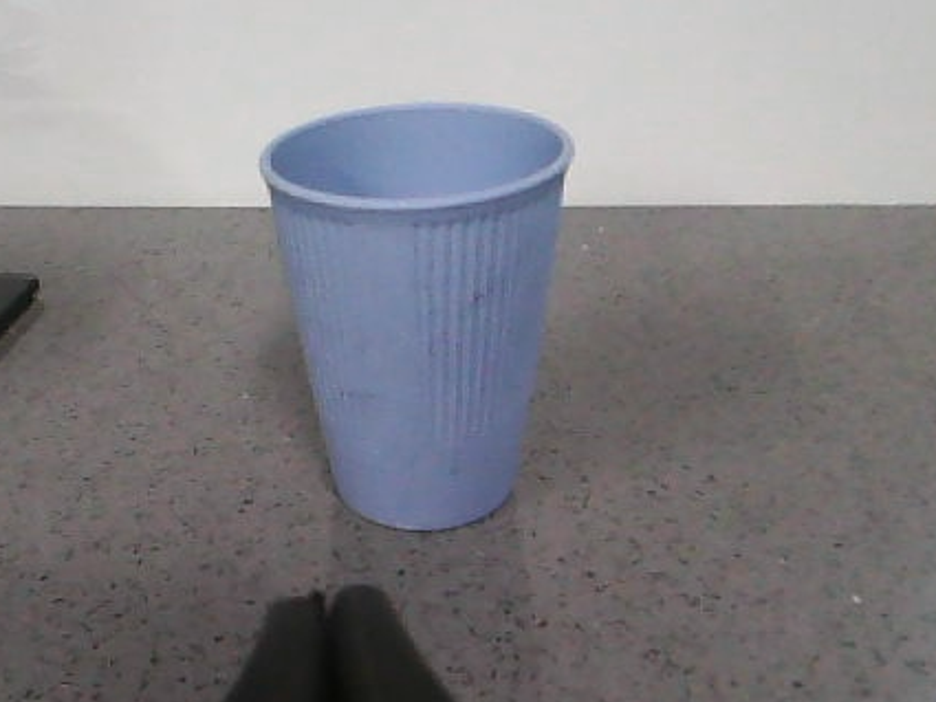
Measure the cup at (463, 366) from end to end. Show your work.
Physical size ≈ 12.1 cm
Endpoints: (405, 106), (495, 507)
Size in the image = √((495 − 405)² + (507 − 106)²) = 411 px
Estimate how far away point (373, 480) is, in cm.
30.8
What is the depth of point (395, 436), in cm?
29.2
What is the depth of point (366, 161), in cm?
31.7
